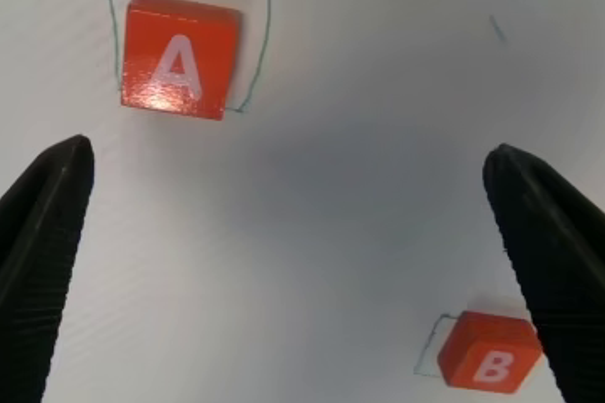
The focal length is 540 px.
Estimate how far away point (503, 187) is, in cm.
11.4
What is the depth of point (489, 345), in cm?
20.9
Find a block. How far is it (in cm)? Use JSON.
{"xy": [182, 32], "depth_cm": 14.5}
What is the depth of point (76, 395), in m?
0.244
